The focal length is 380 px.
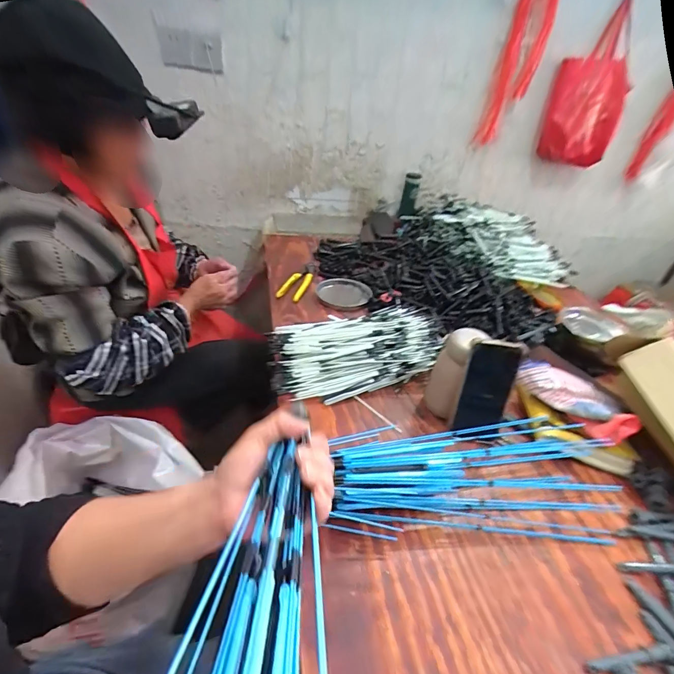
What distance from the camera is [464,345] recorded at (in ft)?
1.815

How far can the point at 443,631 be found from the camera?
1.255ft

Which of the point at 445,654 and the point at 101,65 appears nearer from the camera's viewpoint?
the point at 445,654

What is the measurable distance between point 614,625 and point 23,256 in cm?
87.2

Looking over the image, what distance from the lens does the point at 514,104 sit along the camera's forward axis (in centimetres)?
137.3

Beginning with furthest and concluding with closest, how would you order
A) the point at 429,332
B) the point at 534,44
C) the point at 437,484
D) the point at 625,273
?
the point at 625,273
the point at 534,44
the point at 429,332
the point at 437,484

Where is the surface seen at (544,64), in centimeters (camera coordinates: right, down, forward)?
(69.4, -91.4, 130.5)

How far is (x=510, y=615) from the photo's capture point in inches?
15.82

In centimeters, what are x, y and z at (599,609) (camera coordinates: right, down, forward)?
(28.8, 30.0, 41.5)

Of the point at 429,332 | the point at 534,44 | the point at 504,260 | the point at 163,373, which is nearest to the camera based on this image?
the point at 429,332

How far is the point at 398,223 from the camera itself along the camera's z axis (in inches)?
55.83

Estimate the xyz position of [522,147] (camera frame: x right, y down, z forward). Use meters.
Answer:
(0.702, -0.716, 1.467)

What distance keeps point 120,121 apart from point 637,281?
2.355 m

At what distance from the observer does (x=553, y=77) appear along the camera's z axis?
1.329m

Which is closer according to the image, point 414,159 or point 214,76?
point 214,76

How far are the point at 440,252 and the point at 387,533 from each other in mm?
885

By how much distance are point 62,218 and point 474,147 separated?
138.4 cm

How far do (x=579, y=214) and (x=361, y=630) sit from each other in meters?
1.869

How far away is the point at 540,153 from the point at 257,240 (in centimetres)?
112.7

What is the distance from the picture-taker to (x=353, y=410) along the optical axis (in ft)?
2.075

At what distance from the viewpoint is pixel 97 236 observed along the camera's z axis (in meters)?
0.603

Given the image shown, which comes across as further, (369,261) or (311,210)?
(311,210)

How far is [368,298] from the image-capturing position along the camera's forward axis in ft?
2.951
